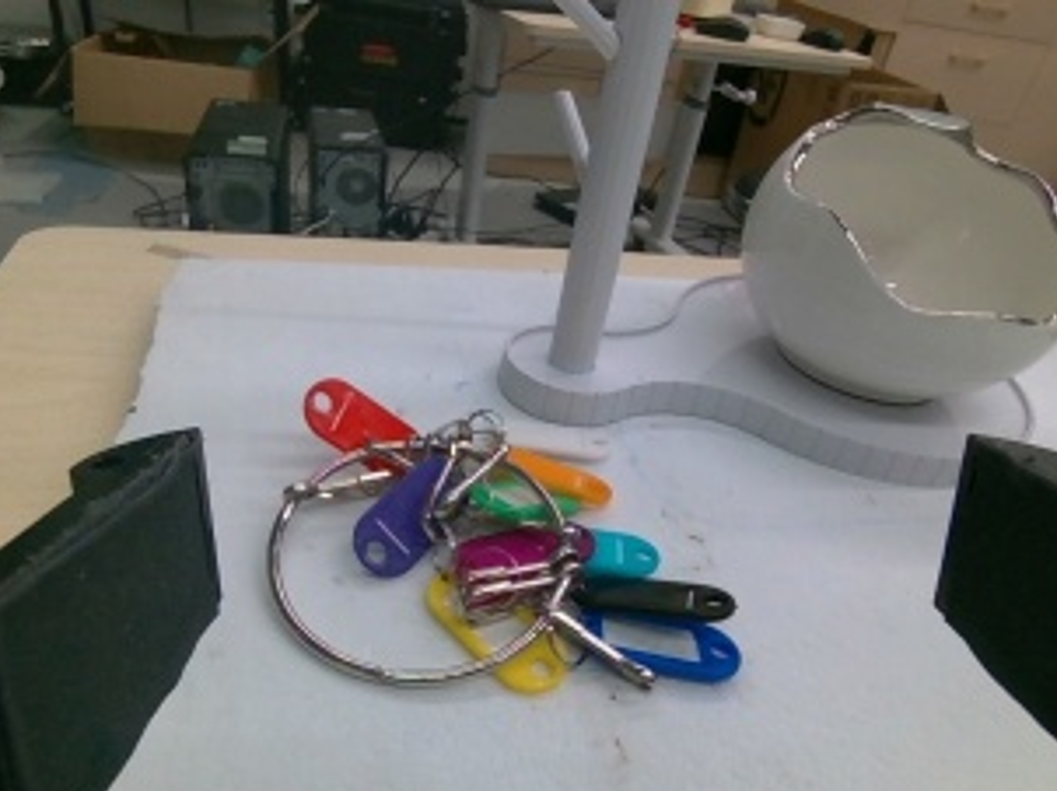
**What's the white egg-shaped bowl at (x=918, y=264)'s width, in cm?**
12.7

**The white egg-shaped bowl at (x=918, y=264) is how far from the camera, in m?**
0.371

